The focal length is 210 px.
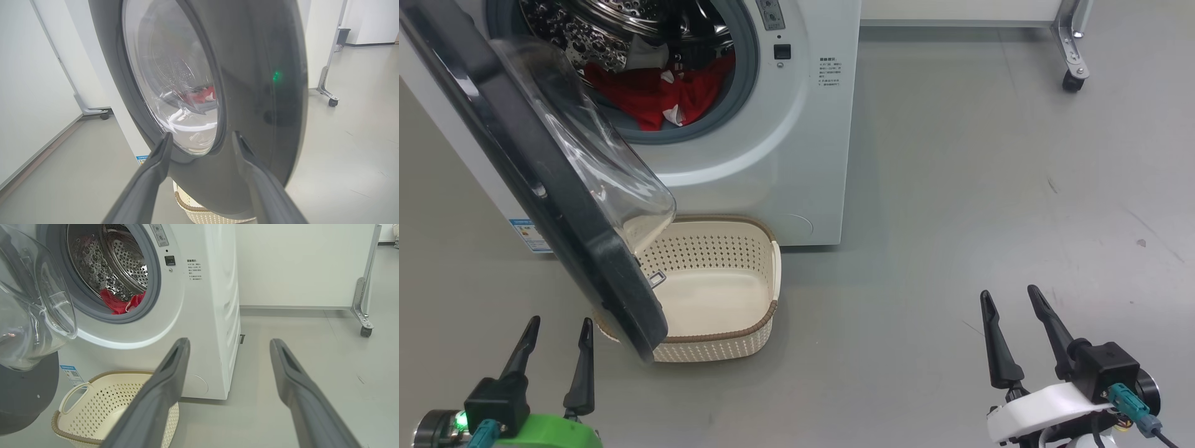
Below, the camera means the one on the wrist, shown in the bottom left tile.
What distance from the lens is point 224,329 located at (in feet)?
1.903

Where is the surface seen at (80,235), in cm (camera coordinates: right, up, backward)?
(-35.5, 30.3, -65.2)

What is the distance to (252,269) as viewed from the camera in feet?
3.305

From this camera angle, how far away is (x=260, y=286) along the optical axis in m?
1.041

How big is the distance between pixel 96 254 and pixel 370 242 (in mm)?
1074

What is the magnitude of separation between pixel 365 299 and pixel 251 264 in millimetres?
606

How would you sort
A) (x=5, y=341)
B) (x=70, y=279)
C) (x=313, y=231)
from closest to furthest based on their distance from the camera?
(x=5, y=341) → (x=70, y=279) → (x=313, y=231)

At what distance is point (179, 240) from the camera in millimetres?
429

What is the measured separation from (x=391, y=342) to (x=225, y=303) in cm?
80.9

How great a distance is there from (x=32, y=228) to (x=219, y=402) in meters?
0.704

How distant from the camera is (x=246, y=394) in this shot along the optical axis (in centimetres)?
69.6

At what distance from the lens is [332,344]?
2.831 ft

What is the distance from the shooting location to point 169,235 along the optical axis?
44.4 cm

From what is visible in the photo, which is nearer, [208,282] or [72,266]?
[208,282]

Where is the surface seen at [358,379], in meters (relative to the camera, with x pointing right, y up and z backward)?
(0.574, -0.156, -0.673)

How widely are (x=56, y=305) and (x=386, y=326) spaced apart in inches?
50.98

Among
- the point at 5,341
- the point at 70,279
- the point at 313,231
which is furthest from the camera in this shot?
the point at 313,231

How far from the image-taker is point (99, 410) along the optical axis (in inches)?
26.22

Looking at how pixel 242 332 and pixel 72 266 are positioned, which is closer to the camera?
pixel 72 266

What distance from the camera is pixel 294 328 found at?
3.362ft

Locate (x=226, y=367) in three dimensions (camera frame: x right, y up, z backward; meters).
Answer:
(0.081, -0.095, -0.620)

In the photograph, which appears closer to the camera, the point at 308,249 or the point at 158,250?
the point at 158,250

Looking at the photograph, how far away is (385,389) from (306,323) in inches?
19.79
